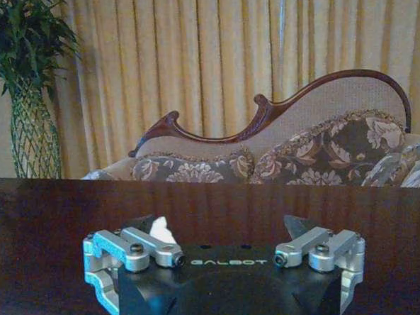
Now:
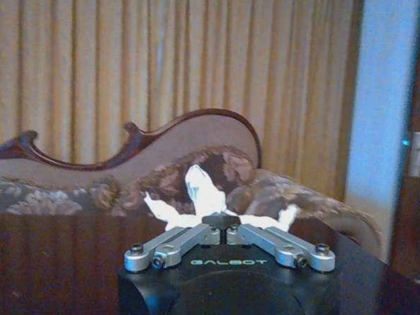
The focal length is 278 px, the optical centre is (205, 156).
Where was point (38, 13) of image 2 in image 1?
[167, 3]
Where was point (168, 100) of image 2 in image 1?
[292, 67]
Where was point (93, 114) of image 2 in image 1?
[220, 90]
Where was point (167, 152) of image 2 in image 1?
[299, 122]
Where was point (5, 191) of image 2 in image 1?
[163, 163]
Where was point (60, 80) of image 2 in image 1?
[189, 62]
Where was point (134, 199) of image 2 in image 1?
[271, 169]
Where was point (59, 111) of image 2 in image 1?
[190, 90]
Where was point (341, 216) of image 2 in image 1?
out of view
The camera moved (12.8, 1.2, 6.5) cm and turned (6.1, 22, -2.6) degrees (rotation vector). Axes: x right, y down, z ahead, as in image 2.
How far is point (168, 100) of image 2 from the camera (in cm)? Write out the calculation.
Same point in image 1: (292, 67)
Lens distortion: small
With the camera's turn undone = (292, 67) rotated by (-6.1, -22, 2.6) degrees = (185, 103)
Shift in x = 185 - 168 = 17 px
Pixels from centre = 185 - 205 = -20 px
Depth = (focal length * move right - pixels from centre * move ahead) / shift = (278 * 12.8 - (-20) * 6.5) / 17 = (3558.4 - (-130)) / 17 = 3688.4 / 17 = 217.0 cm
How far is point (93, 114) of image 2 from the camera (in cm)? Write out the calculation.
Same point in image 1: (220, 90)
Lens distortion: small
With the camera's turn undone = (220, 90) rotated by (-6.1, -22, 2.6) degrees = (113, 117)
Shift in x = 113 - 93 = 20 px
Pixels from centre = 113 - 205 = -92 px
Depth = (focal length * move right - pixels from centre * move ahead) / shift = (278 * 12.8 - (-92) * 6.5) / 20 = (3558.4 - (-598)) / 20 = 4156.4 / 20 = 207.8 cm
